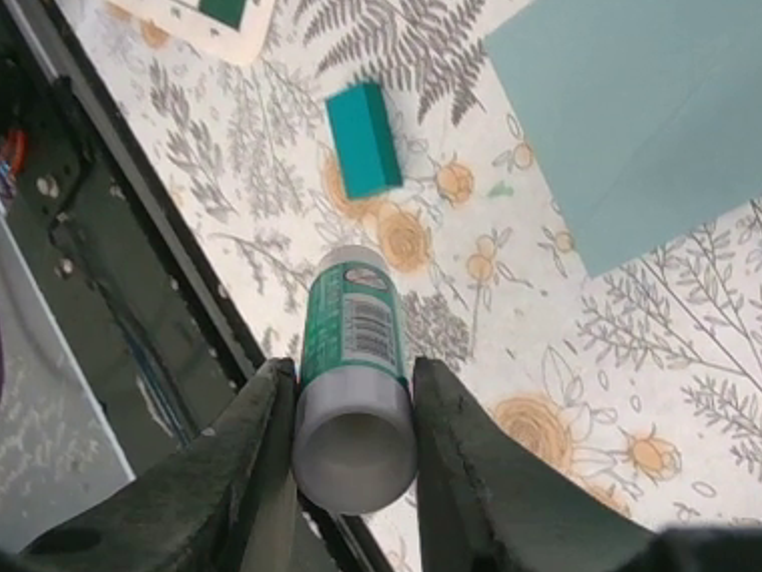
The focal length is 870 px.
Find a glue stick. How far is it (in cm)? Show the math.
Pixel: (353, 324)
Endpoints: (299, 388), (410, 388)
Span in pixels = 410 − 299 = 111 px
Real span ≈ 1.7 cm
Depth = focal length × real span / span in pixels = 870 × 1.7 / 111 = 13.3 cm
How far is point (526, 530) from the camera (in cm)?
7.5
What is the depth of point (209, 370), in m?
0.502
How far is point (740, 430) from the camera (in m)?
0.313
